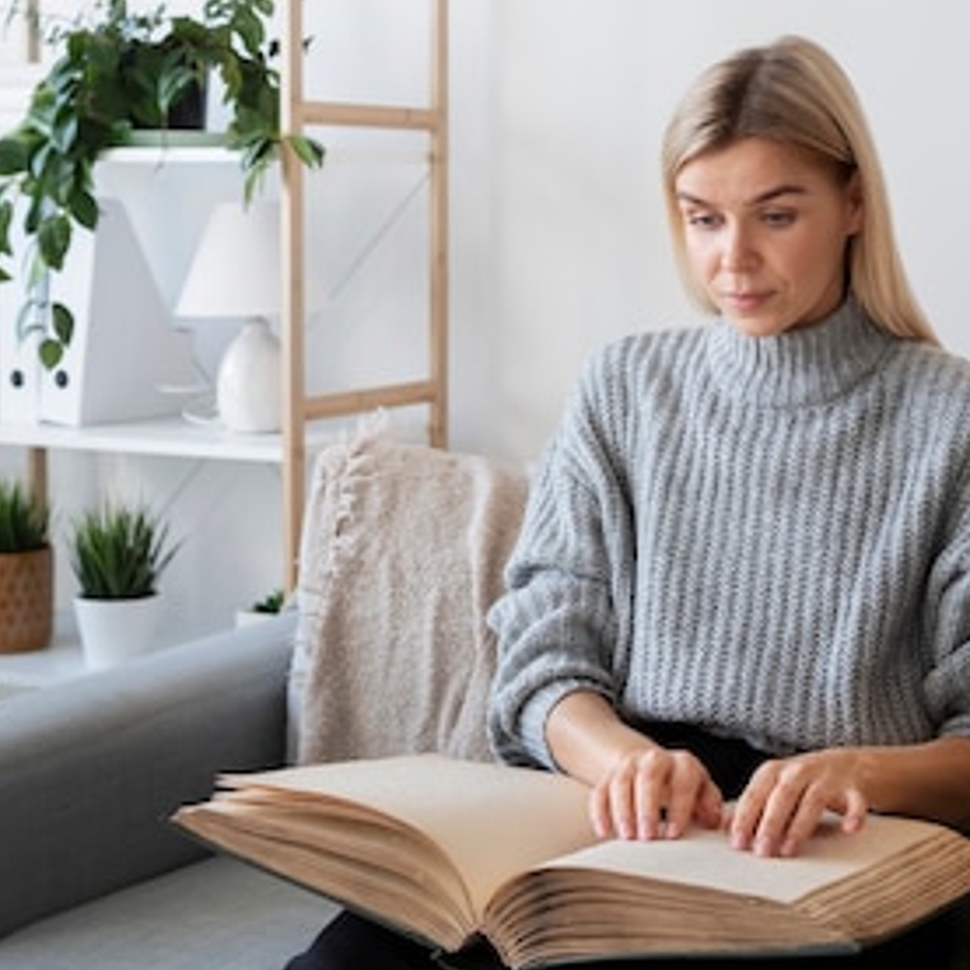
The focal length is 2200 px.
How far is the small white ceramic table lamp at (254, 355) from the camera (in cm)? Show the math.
Edges: (229, 201), (232, 432)
Actual size ≈ 28.4 cm
Size in pixels = sqrt((232 - 229)^2 + (432 - 201)^2) = 231 px
Depth = focal length * actual size / size in pixels = 2200 * 28.4 / 231 = 270.5 cm
